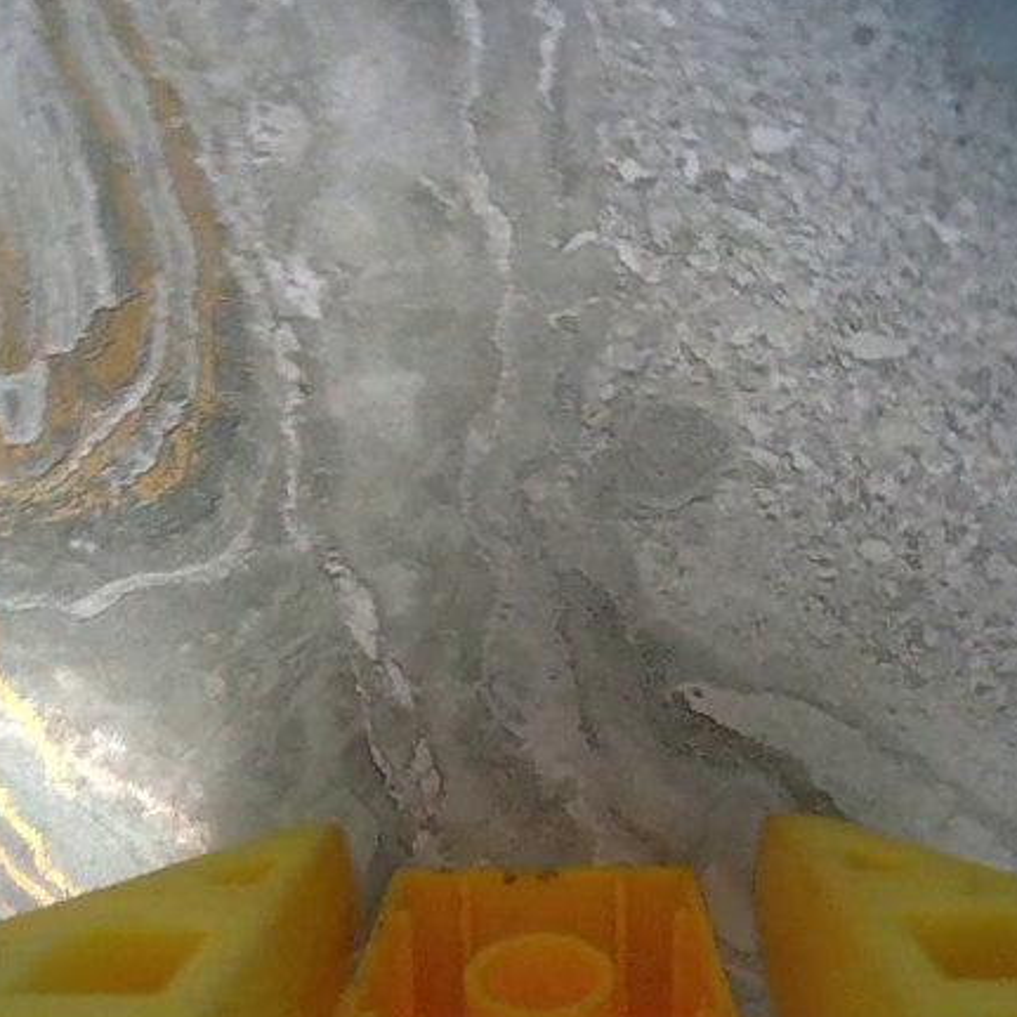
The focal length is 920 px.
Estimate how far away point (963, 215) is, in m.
0.090
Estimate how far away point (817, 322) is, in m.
0.092
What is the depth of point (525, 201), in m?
0.091
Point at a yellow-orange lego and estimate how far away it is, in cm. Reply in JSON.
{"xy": [576, 973], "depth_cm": 8.1}
